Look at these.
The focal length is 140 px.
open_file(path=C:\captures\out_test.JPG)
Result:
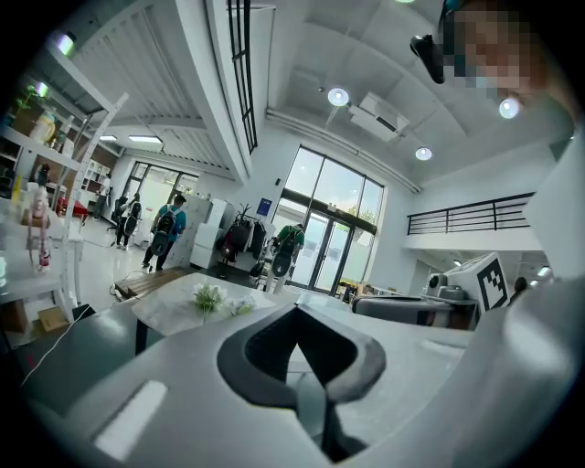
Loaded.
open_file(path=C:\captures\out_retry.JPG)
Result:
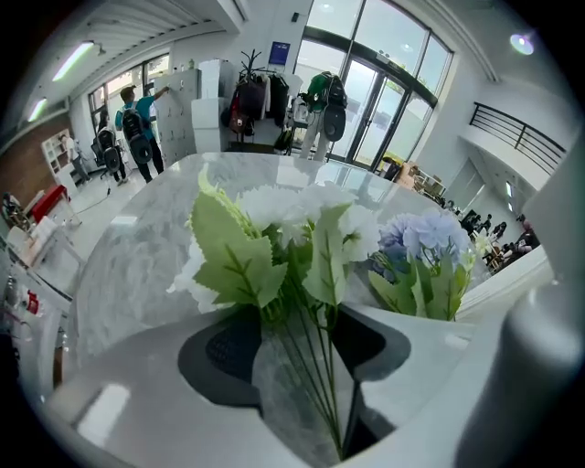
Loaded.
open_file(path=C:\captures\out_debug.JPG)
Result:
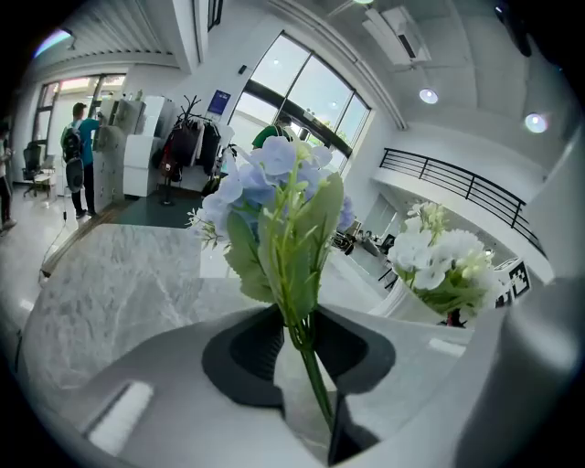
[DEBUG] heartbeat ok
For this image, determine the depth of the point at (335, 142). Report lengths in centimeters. 341 centimetres.
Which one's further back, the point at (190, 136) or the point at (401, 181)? The point at (401, 181).
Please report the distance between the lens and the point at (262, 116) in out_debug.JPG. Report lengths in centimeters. 245 centimetres.
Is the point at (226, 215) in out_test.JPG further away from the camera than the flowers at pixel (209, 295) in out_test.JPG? Yes.
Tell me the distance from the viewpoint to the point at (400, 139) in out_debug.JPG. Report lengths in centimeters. 352 centimetres.
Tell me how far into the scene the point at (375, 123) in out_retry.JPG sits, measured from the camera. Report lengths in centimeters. 236 centimetres.
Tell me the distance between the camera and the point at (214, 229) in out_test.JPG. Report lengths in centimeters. 289 centimetres.
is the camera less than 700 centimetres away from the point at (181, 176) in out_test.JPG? Yes.
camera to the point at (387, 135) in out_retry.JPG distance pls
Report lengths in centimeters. 250 centimetres.
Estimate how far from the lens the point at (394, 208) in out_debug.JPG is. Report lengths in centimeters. 601 centimetres.
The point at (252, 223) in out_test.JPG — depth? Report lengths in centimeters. 328 centimetres.
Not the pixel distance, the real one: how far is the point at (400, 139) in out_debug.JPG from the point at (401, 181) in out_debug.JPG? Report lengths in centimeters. 167 centimetres.
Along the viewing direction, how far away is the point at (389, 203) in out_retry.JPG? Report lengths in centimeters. 33 centimetres.
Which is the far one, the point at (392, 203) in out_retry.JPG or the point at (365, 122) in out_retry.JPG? The point at (365, 122) in out_retry.JPG.
